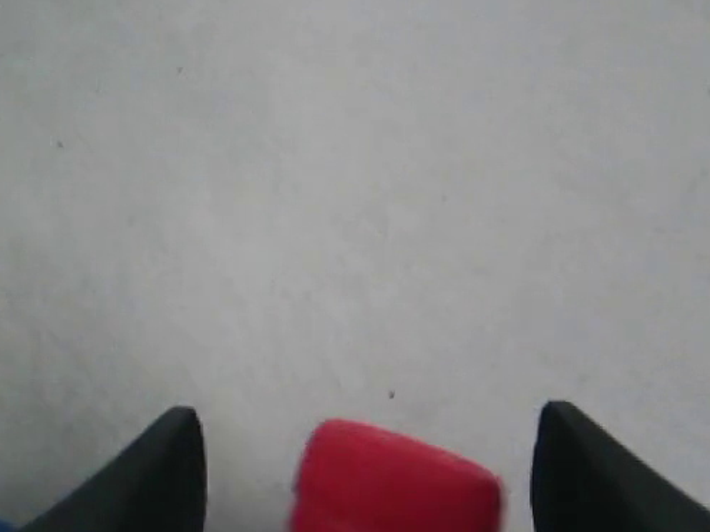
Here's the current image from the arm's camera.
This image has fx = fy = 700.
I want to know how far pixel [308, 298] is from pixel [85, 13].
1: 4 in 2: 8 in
1

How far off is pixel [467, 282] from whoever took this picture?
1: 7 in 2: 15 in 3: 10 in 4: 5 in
1

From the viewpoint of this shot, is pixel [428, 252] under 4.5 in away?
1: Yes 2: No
2

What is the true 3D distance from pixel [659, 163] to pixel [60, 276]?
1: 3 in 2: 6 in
2

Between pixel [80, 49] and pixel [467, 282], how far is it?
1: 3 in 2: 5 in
2

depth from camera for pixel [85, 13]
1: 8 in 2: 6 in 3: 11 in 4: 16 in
1

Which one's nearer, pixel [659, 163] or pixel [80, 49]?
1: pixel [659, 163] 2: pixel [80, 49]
1

